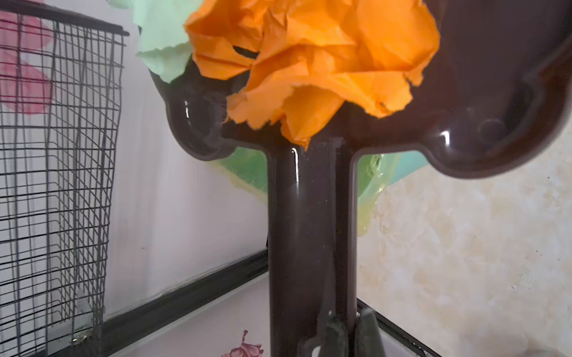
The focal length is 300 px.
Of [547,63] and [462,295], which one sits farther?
[462,295]

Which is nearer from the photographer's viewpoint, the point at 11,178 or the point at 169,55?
the point at 169,55

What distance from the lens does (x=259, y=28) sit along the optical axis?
8.1 cm

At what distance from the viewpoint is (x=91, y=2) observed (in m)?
0.350

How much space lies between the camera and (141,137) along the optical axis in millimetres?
426

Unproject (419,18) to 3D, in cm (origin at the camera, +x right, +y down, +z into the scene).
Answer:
(3.0, -3.3, 6.1)

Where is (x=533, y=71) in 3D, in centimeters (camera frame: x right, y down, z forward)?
(6.1, -2.5, 6.2)

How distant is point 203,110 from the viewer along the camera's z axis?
11.4 centimetres

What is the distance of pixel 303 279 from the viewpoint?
9.9 cm

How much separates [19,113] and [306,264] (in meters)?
0.357

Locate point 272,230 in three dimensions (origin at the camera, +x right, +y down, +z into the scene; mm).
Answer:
(-3, 15, 100)

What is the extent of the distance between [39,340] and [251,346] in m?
0.245

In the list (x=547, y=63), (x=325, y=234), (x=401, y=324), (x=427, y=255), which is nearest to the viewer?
(x=547, y=63)

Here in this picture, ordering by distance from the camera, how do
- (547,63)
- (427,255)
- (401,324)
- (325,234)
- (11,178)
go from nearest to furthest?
1. (547,63)
2. (325,234)
3. (11,178)
4. (427,255)
5. (401,324)

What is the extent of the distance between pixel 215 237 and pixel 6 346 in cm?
24.7

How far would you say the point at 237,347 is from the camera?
47.9cm

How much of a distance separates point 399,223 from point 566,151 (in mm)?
225

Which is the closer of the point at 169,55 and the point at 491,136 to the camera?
the point at 491,136

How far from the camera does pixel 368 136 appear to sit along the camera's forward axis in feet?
0.274

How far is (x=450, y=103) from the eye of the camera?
0.073 m

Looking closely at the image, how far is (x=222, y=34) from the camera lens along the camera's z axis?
0.087 metres

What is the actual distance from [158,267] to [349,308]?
1.511ft

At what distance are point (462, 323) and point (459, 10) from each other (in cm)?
43.4
